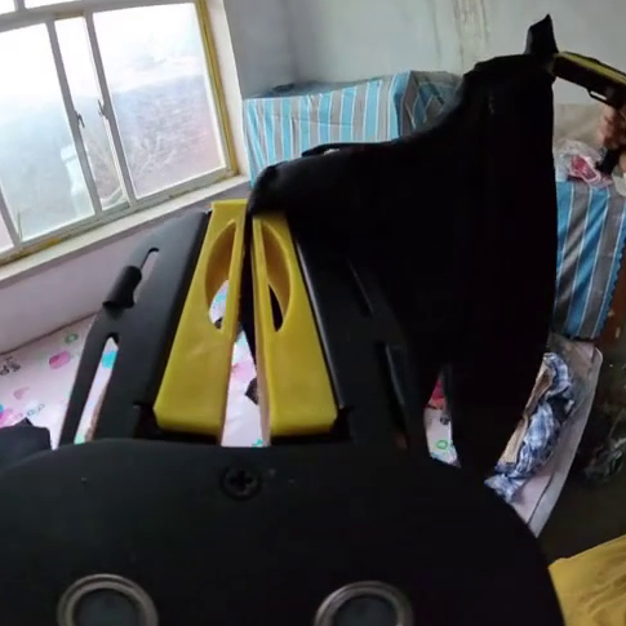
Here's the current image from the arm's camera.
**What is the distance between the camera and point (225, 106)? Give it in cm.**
239.1

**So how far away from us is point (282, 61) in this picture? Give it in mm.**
2386

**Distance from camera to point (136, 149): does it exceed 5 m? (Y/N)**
N

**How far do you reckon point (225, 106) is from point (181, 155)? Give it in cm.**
52.7

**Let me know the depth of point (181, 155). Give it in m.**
2.368

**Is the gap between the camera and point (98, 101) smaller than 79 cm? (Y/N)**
N

